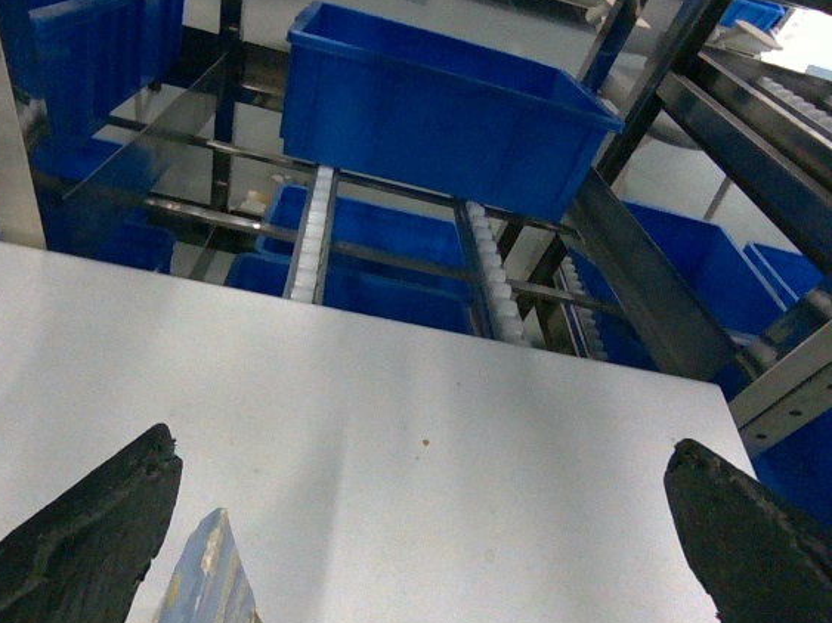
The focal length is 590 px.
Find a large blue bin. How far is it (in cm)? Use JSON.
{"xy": [396, 101], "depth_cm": 78.0}
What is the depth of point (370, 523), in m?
0.369
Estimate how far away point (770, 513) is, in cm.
7.9
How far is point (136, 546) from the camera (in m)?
0.085
